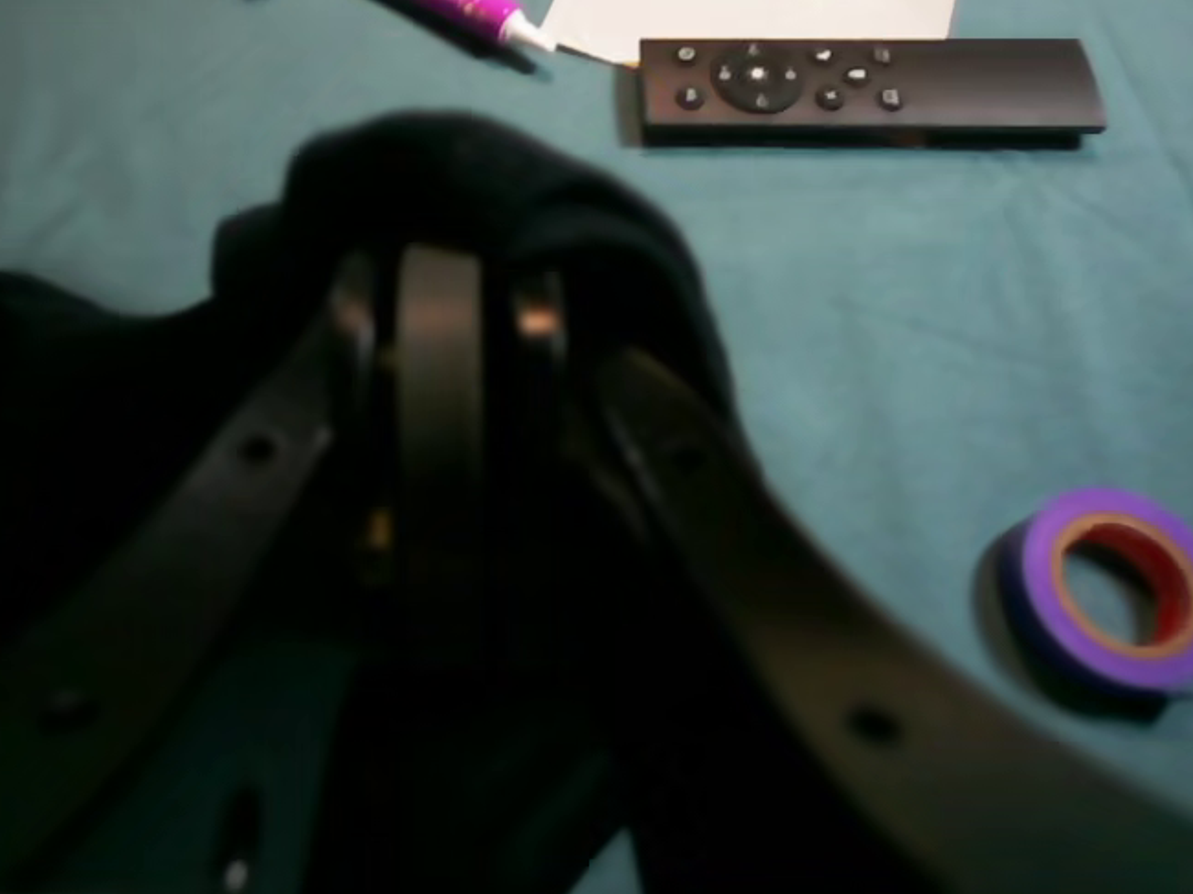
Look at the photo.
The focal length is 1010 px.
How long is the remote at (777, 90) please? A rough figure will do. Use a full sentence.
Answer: Measured end to end, the remote at (777, 90) is approximately 15 centimeters.
